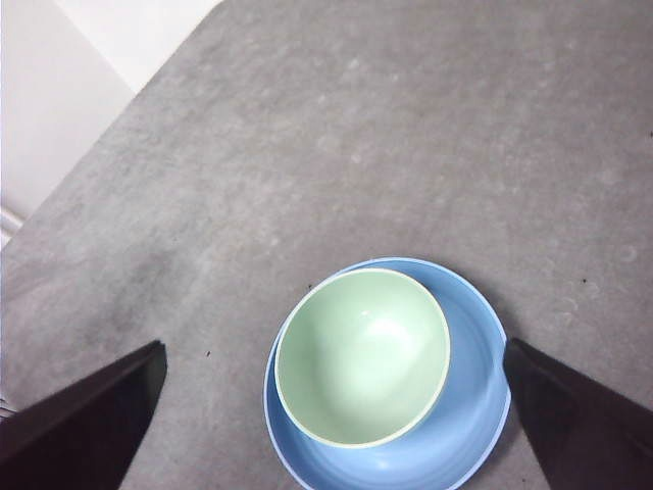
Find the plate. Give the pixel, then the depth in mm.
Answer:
(479, 357), 358 mm

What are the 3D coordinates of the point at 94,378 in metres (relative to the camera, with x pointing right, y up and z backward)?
(-0.052, -0.029, -0.099)

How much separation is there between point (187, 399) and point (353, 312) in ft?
0.611

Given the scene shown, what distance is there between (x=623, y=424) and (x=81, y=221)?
0.742 metres

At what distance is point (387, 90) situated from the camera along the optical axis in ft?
1.927

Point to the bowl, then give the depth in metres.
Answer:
(362, 355), 0.396 metres

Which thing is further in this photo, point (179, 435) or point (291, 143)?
point (291, 143)

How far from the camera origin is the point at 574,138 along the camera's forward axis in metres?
0.442

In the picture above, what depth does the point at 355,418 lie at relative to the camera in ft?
1.221

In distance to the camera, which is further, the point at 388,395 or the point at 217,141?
the point at 217,141

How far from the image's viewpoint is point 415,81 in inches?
22.73

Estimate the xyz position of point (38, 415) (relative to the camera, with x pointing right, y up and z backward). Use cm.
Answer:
(-5.4, -3.1, -8.4)

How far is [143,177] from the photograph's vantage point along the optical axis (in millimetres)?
690

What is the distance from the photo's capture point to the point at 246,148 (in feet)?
2.076

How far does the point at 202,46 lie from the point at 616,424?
3.031ft

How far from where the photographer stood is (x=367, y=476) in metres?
0.345

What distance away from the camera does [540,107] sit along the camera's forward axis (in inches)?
18.83

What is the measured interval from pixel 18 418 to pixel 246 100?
0.671m

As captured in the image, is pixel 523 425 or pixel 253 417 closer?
pixel 523 425
